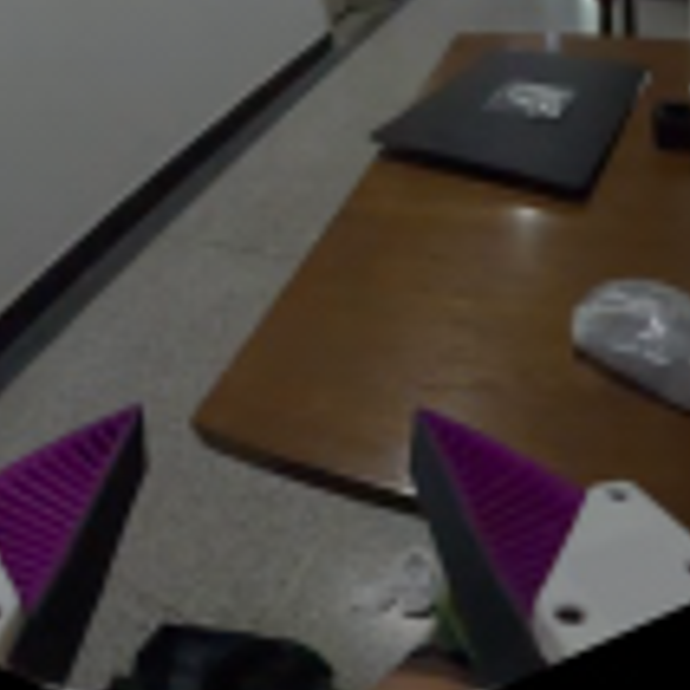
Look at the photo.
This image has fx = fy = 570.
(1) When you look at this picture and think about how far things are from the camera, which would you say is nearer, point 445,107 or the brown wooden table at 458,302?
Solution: The brown wooden table at 458,302.
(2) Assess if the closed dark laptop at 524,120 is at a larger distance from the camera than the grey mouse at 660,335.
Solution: Yes.
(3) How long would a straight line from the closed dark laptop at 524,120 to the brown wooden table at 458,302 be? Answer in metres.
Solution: 0.260 metres.
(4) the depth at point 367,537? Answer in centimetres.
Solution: 111.5 centimetres.
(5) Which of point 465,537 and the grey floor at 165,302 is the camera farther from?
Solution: The grey floor at 165,302.
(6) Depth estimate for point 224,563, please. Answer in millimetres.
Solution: 1117 millimetres.
